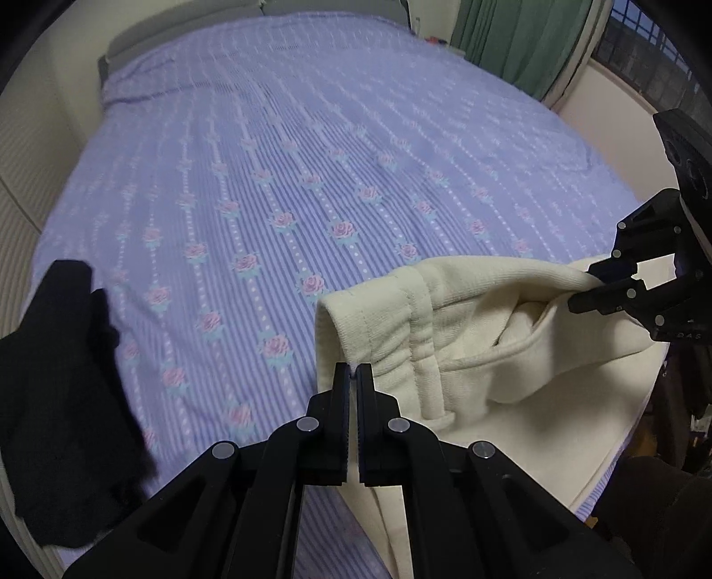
depth at pixel (148, 233) ... 25.8cm.
pixel (418, 410) or pixel (387, 401) in front ... Pixel (387, 401).
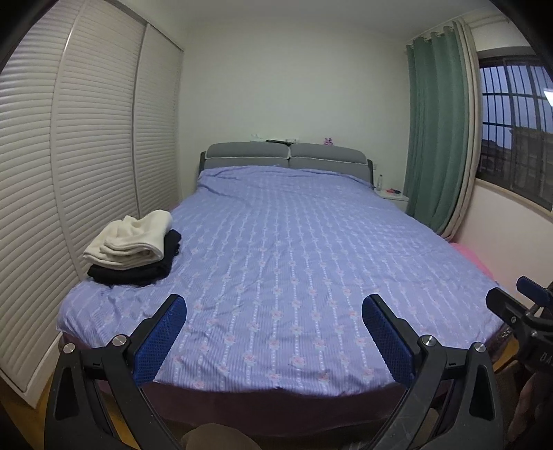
depth at pixel (190, 270) ... 63.8cm.
pixel (157, 107) or pixel (247, 249) in front ... Pixel (247, 249).
